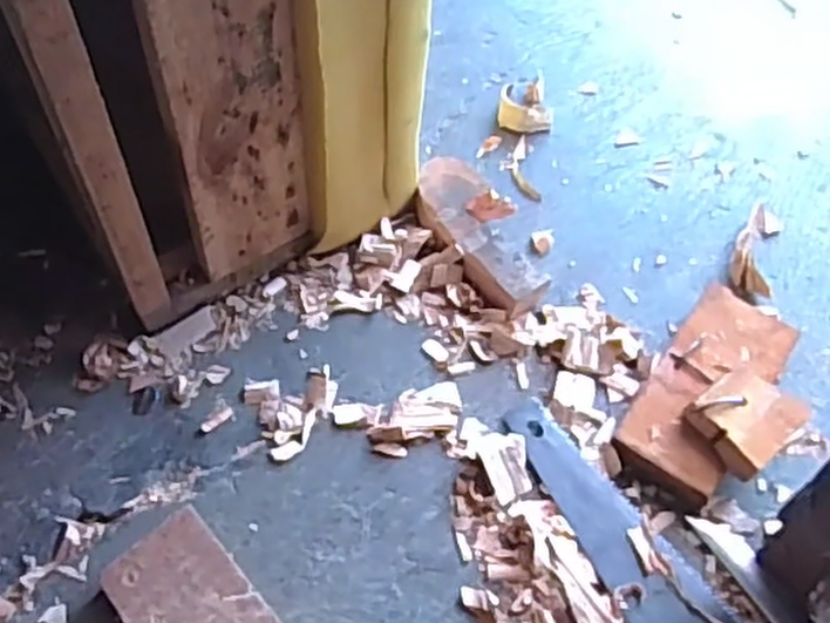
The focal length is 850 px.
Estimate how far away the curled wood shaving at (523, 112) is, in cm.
90.6
